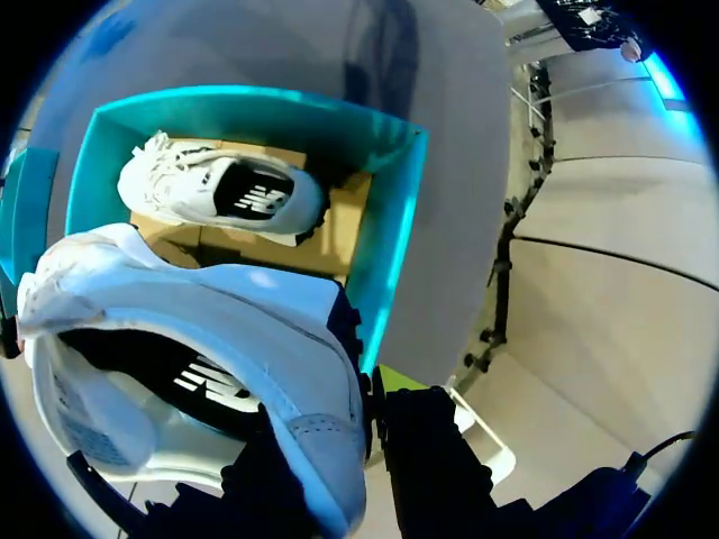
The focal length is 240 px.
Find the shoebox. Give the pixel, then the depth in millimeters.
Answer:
[388, 243], 195 millimeters

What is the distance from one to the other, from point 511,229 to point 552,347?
73.1 centimetres

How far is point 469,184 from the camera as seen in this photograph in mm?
328

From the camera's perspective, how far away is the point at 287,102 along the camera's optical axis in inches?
5.70

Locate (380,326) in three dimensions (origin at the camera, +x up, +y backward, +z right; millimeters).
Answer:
(-41, -186, 18)

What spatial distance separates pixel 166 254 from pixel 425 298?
38.8cm

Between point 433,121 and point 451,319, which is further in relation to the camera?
point 451,319

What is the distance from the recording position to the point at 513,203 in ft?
3.647

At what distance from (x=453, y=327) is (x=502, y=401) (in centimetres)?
116.2

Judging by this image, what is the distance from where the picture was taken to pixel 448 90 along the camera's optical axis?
0.946ft

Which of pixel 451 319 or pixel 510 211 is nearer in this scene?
pixel 451 319

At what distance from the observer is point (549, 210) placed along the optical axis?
951 millimetres

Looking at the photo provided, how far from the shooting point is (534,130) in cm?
111.8

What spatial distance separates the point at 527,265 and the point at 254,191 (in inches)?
49.90

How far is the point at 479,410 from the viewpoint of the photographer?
113.3 centimetres

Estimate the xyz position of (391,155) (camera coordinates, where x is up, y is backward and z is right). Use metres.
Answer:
(0.123, -0.220, 0.035)

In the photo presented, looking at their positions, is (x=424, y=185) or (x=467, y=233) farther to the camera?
(x=467, y=233)

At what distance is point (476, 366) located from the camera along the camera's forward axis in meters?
1.348
